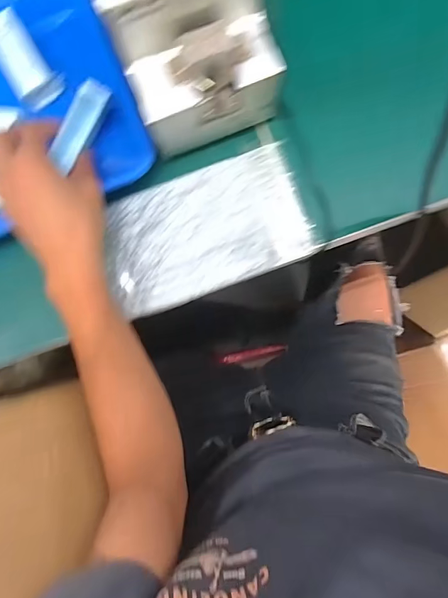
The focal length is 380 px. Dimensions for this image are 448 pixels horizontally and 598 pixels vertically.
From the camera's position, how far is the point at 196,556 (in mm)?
290

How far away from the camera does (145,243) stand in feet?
1.26

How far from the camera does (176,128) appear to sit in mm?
343

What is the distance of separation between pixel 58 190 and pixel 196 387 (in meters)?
0.52

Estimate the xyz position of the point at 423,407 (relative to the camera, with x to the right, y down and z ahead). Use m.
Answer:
(0.349, 0.188, 0.688)

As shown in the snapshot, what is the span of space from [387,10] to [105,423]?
0.56 meters

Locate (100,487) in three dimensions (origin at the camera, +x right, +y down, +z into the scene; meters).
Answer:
(-0.122, 0.182, 0.381)

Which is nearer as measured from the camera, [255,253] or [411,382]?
[255,253]

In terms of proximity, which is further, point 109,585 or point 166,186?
point 166,186

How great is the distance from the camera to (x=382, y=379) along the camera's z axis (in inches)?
22.24

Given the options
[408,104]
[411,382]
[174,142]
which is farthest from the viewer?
[411,382]

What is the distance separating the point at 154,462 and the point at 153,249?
7.89 inches

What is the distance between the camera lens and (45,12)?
1.504 feet

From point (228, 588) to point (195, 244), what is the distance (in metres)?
0.28

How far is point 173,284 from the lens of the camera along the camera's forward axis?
379 millimetres

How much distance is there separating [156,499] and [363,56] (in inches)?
21.42

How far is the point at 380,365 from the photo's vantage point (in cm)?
57.0

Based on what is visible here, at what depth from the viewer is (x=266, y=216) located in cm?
37.9

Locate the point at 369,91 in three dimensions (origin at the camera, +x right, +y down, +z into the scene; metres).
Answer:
(0.183, -0.266, 0.471)

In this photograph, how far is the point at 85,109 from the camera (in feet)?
1.21

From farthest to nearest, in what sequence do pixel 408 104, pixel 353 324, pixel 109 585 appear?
pixel 353 324 → pixel 408 104 → pixel 109 585

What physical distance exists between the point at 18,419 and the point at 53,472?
0.06 meters

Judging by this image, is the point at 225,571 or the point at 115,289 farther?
the point at 115,289
